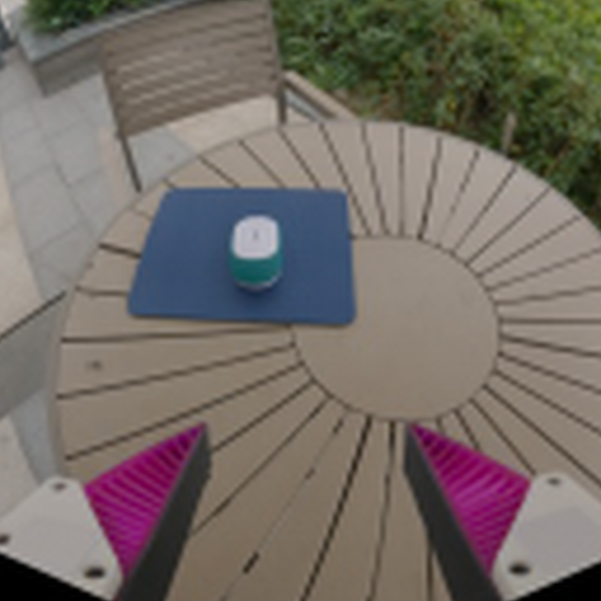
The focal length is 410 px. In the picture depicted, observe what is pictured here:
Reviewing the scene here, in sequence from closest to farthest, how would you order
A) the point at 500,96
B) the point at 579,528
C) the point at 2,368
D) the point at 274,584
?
the point at 579,528 < the point at 274,584 < the point at 2,368 < the point at 500,96

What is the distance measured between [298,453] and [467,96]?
5.923 feet

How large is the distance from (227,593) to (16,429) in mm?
1118

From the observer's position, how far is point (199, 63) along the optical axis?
897mm

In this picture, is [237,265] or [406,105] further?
[406,105]

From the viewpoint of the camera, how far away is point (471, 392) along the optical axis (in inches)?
15.58

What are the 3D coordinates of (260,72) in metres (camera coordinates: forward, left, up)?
(0.981, 0.111, 0.608)

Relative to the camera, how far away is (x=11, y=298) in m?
1.288

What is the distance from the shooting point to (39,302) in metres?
1.282

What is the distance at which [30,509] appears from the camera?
0.079 metres

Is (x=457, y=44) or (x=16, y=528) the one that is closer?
(x=16, y=528)

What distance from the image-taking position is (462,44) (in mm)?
1505

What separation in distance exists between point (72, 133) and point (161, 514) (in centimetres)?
237.5

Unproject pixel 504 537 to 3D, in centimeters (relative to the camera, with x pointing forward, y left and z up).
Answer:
(7.6, -4.7, -5.7)

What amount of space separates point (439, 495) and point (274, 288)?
37.2cm

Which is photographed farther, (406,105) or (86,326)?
(406,105)

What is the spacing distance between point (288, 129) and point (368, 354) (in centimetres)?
41.8

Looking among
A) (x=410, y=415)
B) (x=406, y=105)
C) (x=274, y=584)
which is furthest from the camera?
(x=406, y=105)

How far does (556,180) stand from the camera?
1378 mm

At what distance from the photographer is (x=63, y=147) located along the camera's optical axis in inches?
71.45

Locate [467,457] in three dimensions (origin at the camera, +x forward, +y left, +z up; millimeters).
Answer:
(121, -55, -53)

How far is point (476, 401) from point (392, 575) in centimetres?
19.7

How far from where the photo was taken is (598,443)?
0.352m
